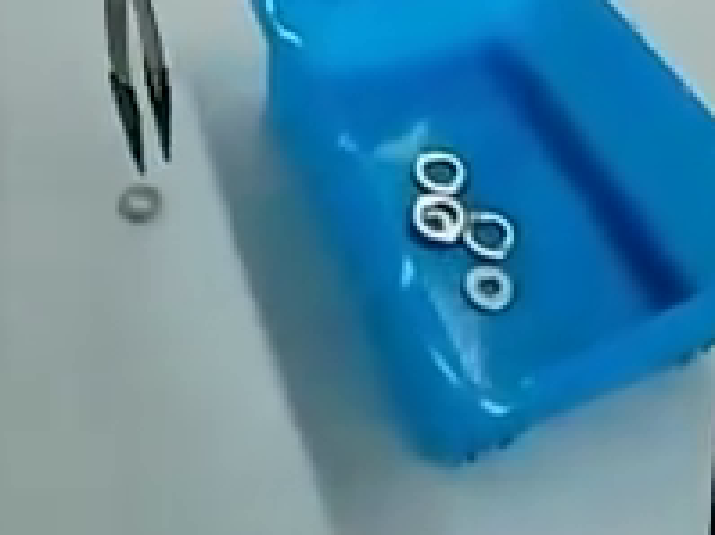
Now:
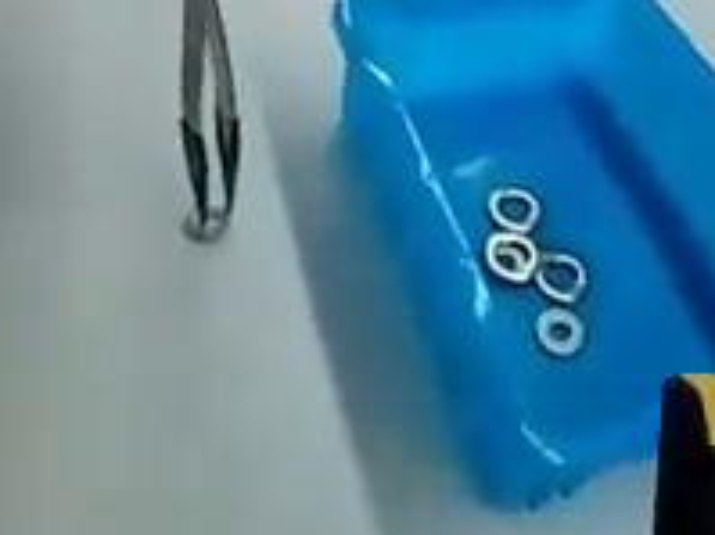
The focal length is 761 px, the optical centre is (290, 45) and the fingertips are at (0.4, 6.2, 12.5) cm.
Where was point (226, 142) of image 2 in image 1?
[157, 94]
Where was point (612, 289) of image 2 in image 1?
[540, 244]
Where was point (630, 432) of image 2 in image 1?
[565, 379]
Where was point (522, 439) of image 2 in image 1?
[458, 394]
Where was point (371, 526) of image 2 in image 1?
[316, 488]
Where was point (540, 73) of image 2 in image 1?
[462, 41]
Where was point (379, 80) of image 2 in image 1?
[303, 55]
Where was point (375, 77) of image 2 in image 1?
[299, 52]
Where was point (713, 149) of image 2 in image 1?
[634, 104]
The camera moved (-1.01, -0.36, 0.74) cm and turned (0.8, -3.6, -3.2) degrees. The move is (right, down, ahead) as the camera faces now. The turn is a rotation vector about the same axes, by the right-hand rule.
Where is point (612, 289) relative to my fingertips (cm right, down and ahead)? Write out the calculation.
In image 1: (540, 244)
Lens distortion: too large to triangulate
Depth ≈ 22.2 cm
Right of the camera ≈ 10.4 cm
Down from the camera ≈ 7.9 cm
Offset = (right, down, depth) − fingertips = (10.4, 7.9, 22.2) − (0.4, 6.2, 12.5) = (10.0, 1.7, 9.7) cm
Between the fingers? no
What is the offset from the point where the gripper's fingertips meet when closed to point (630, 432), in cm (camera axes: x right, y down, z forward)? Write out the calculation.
In image 1: (565, 379)
Lens distortion: too large to triangulate
Depth ≈ 13.7 cm
Right of the camera ≈ 7.3 cm
Down from the camera ≈ 8.4 cm
Offset = (right, down, depth) − fingertips = (7.3, 8.4, 13.7) − (0.4, 6.2, 12.5) = (6.9, 2.2, 1.2) cm
Between the fingers? no
